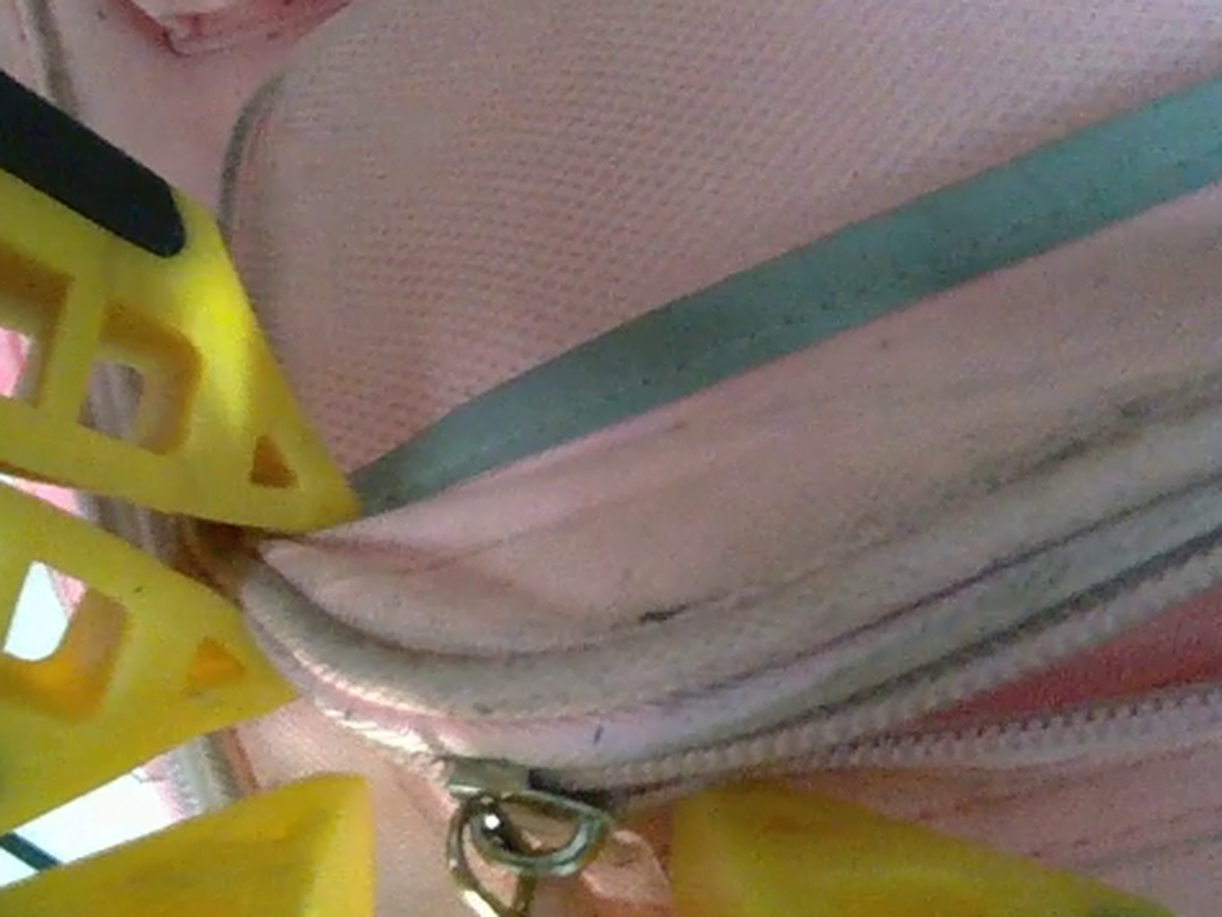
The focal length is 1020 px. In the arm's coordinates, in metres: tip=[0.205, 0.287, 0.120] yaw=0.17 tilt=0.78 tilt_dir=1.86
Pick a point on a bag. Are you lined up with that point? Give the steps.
Bag: at (778, 244)
Going straight down, the gripper lands at: (523, 824)
Error right in the image ≈ 0.028 m
Error up in the image ≈ 0.054 m
Image right, in the arm's axes = (cos(yaw), sin(yaw)) = (cos(0.17), sin(0.17)) = (0.986, 0.169)
Image up, in the arm's axes = (-sin(yaw), cos(yaw)) = (-0.169, 0.986)
Move = error right × image right + error up × image up = 0.028 × (0.986, 0.169) + 0.054 × (-0.169, 0.986) = (0.018, 0.058) m
Target = tip + move = (0.205, 0.287) + (0.018, 0.058) = (0.223, 0.345) m
Distance to move = √(0.018² + 0.058²) = 0.061 m
Lined up (within 0.02 m)? 0.061 ≥ 0.02, so no
